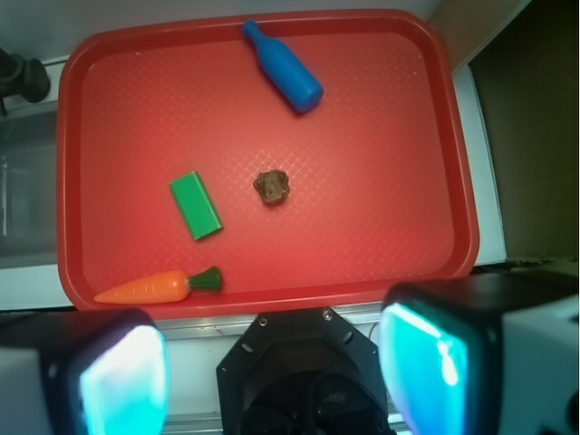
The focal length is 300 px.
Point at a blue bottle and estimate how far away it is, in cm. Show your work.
Pixel: (283, 68)
Edge pixels: (245, 22), (315, 105)
Span in the image = sqrt((315 - 245)^2 + (105 - 22)^2) = 109 px
Physical span: about 11.8 cm
Distance = focal length * physical span / span in the image = 300 * 11.8 / 109 = 32.5 cm
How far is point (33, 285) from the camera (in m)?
0.32
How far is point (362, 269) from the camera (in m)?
0.31
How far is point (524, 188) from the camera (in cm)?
28.6
